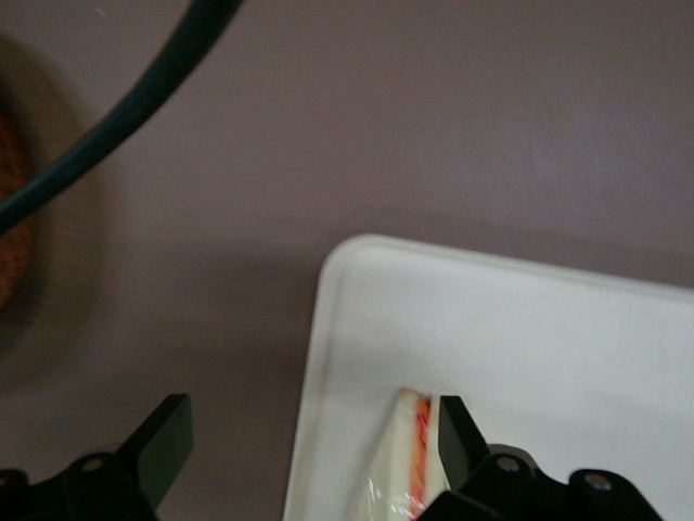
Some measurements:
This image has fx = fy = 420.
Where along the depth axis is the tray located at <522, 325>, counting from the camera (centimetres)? 25.9 cm.
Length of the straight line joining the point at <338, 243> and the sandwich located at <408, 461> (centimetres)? 14.8 cm.
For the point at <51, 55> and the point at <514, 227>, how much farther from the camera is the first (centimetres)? 4.6 cm.
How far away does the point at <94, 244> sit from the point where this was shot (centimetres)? 31.2 cm.
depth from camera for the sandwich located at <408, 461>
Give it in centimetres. 27.1 cm.
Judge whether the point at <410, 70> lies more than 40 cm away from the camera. Nope.
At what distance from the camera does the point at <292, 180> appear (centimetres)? 27.9 cm.
